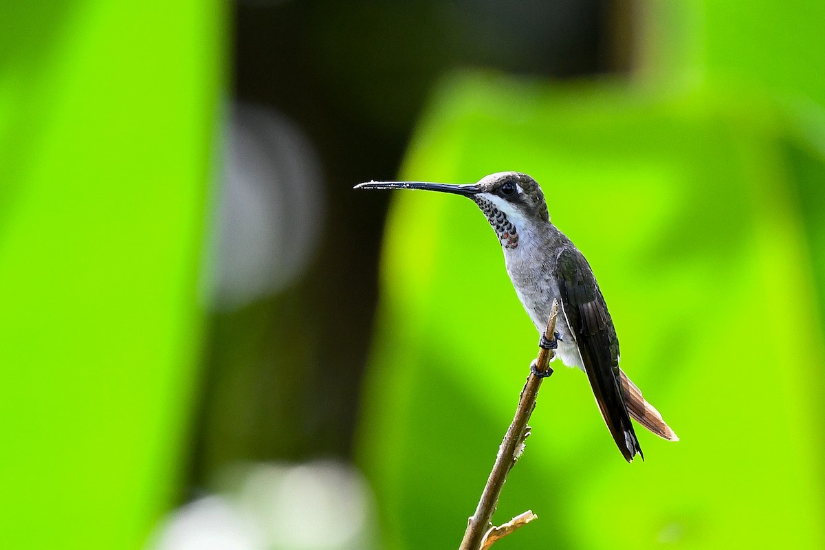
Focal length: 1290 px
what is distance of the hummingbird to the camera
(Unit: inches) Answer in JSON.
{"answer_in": 13.7}
